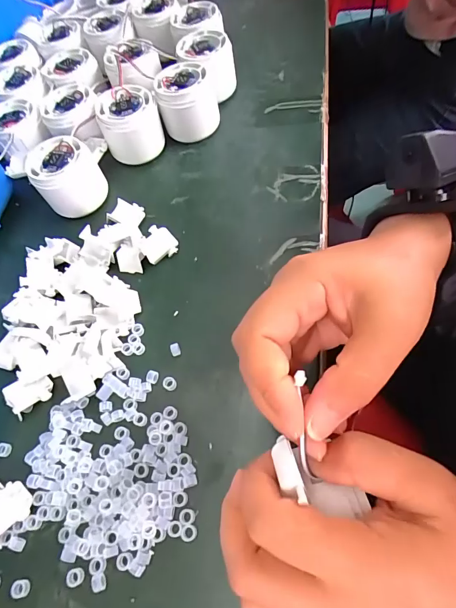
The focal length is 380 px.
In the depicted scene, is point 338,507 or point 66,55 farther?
point 66,55

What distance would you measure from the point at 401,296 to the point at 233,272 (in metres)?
0.16

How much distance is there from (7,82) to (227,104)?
9.23 inches

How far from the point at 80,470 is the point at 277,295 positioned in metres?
0.18

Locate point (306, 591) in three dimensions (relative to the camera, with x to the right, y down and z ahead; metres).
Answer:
(0.031, 0.113, 0.149)

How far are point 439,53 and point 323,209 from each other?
0.52 m

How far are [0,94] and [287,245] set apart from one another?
34.5 centimetres

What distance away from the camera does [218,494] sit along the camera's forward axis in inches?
9.35

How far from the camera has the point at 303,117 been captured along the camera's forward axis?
1.295 feet

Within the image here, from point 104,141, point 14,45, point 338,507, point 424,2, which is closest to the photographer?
point 338,507

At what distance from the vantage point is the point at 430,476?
0.518 ft

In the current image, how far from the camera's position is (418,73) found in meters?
0.66

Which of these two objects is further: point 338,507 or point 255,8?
point 255,8

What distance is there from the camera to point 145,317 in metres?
0.30

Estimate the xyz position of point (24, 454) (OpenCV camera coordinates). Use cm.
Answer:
(-14.0, 10.4, 26.2)

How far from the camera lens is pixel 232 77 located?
0.41m

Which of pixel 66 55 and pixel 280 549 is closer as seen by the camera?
pixel 280 549

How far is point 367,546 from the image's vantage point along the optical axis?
147 millimetres

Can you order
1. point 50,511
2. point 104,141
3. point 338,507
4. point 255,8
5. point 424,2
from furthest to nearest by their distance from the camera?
point 424,2 → point 255,8 → point 104,141 → point 50,511 → point 338,507

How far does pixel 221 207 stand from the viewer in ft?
1.14

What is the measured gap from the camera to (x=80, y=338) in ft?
0.97

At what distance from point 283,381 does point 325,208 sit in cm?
21.8

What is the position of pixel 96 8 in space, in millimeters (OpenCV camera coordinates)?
(-158, -354, 462)
